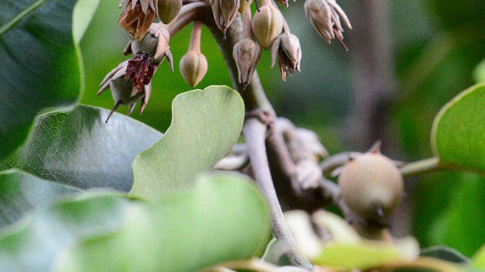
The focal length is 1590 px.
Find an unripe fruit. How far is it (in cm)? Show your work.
Position in the image: (371, 186)
Opposite edges: (362, 154), (380, 221)
Span in the image = sqrt((380 - 362)**2 + (221 - 154)**2) = 69 px
Actual span ~ 1.2 cm
Distance from the camera = focal length * actual span / span in the image = 1590 * 1.2 / 69 = 27.7 cm
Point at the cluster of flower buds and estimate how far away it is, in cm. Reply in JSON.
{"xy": [223, 2], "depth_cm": 27.0}
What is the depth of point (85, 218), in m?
0.23
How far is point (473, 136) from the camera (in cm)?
29.8
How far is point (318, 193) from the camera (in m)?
0.30
